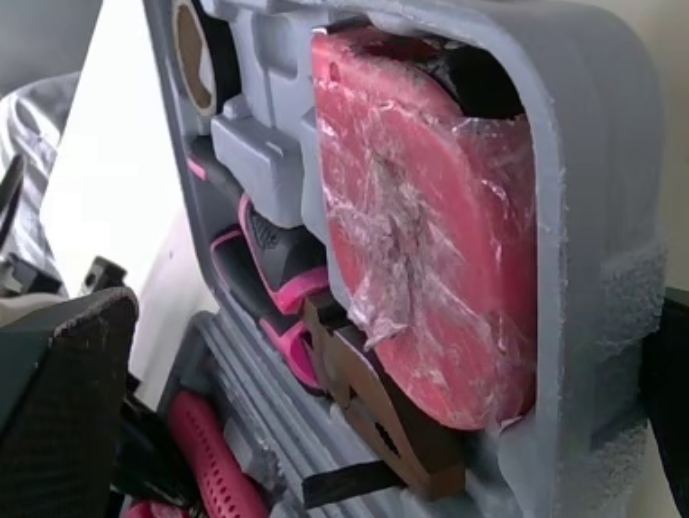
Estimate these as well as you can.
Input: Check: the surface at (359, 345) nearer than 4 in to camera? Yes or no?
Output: No
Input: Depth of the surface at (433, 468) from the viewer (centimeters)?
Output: Approx. 13.1 cm
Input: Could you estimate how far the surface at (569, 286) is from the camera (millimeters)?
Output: Approx. 76 mm
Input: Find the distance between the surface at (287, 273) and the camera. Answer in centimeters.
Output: Approx. 17.8 cm
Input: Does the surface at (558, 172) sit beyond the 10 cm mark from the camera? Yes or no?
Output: No
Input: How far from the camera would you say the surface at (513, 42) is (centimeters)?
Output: Approx. 7.2 cm
